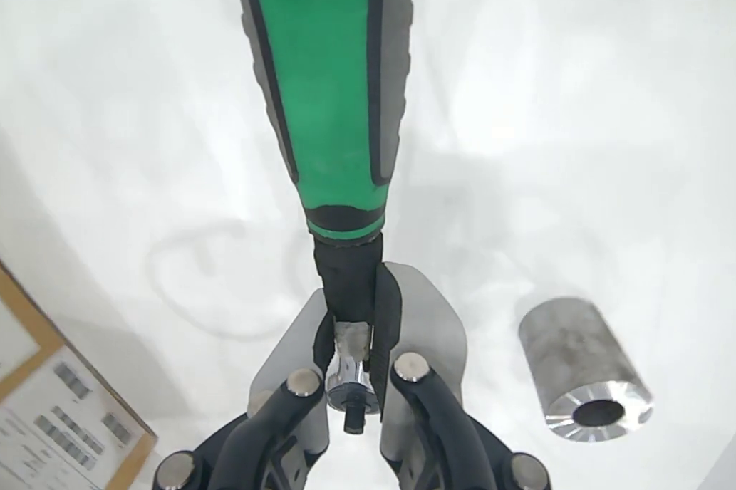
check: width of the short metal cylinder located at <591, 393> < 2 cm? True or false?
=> false
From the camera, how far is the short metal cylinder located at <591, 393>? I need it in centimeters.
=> approximately 12.3 cm
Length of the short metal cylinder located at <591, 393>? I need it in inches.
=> approximately 2.4 in
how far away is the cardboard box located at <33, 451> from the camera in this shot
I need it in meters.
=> approximately 0.206 m
